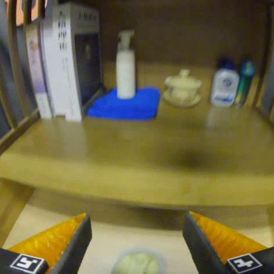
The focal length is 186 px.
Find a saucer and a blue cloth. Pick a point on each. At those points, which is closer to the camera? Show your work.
Saucer: pixel (182, 103), depth ≈ 38.6 cm
Blue cloth: pixel (124, 104), depth ≈ 34.9 cm
Compare the depths: 34.9 < 38.6
Answer: blue cloth
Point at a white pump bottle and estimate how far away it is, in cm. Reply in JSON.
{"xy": [125, 66], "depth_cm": 39.0}
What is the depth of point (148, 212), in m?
0.303
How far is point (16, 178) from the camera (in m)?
0.210
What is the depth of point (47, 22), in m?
0.223
